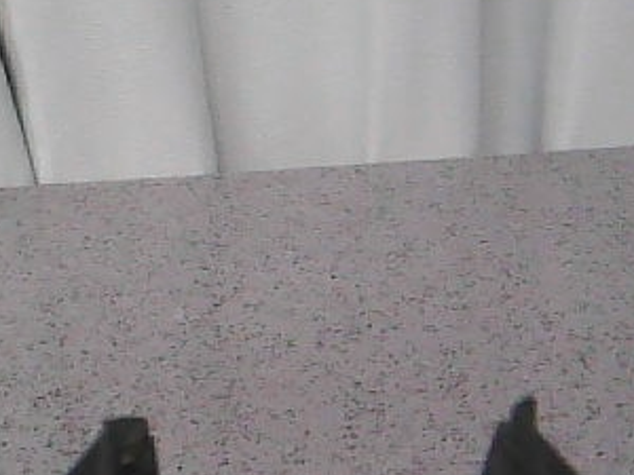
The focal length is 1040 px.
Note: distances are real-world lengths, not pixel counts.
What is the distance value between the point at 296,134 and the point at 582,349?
231 mm

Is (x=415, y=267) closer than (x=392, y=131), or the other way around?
(x=415, y=267)

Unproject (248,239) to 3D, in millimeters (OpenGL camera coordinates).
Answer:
(-37, -1, -561)

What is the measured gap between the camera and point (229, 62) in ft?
2.010

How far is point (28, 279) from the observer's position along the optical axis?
534 mm

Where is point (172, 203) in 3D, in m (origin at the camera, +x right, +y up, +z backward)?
(-0.082, 0.019, -0.592)

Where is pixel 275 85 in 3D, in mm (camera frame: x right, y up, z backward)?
(-25, 91, -619)

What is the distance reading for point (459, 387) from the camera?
46.4 cm

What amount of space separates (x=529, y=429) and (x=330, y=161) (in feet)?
1.740

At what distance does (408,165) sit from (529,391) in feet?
0.657

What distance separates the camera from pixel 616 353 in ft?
1.577

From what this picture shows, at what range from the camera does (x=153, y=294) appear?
1.716 feet

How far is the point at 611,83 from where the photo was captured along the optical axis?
2.014 ft

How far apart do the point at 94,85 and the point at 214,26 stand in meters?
0.078

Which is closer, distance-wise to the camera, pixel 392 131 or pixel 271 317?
pixel 271 317

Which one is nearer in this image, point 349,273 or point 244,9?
point 349,273

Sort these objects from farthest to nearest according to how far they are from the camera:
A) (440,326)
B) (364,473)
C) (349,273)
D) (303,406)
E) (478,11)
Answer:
(478,11) → (349,273) → (440,326) → (303,406) → (364,473)

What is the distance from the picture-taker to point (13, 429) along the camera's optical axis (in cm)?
44.6

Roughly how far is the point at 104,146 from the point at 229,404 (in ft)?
0.679

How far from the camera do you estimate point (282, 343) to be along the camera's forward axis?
490 millimetres

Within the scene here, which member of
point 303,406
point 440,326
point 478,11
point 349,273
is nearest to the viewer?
point 303,406

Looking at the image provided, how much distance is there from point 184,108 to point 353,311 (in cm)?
16.9

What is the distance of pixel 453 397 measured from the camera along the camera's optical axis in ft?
1.503
